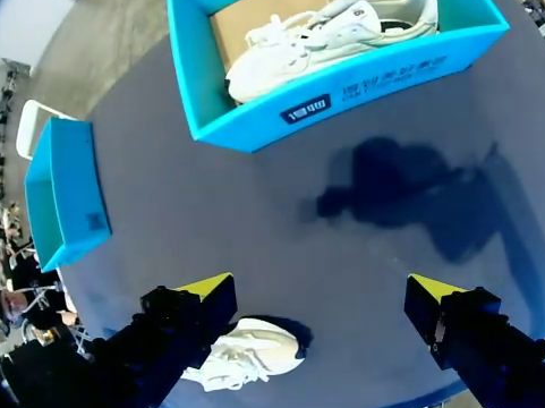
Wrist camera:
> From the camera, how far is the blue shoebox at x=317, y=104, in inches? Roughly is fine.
Approx. 10 inches.
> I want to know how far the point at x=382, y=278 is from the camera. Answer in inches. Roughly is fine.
Approx. 12 inches.
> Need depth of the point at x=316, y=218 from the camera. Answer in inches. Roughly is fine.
Approx. 13 inches.
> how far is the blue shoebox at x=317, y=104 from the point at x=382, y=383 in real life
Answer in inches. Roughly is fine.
Approx. 19 inches.
